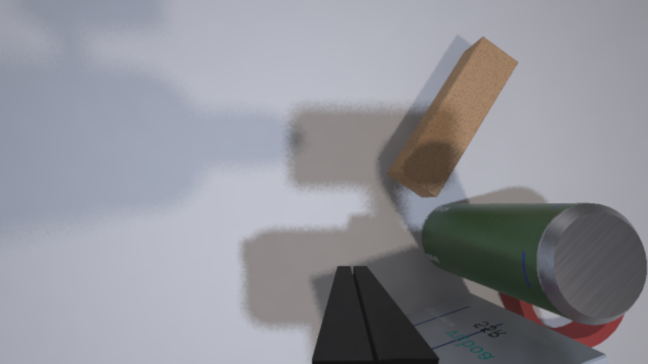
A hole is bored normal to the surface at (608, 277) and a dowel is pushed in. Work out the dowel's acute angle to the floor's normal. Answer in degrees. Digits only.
0

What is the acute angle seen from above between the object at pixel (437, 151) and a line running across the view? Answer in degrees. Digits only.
57

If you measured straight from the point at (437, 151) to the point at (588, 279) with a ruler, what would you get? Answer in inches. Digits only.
5.0

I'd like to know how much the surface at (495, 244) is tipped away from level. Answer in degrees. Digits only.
90

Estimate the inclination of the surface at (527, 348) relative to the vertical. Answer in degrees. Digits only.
0

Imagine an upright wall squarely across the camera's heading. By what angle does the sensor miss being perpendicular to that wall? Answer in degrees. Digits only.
8

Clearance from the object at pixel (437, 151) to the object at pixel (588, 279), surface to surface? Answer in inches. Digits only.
0.5

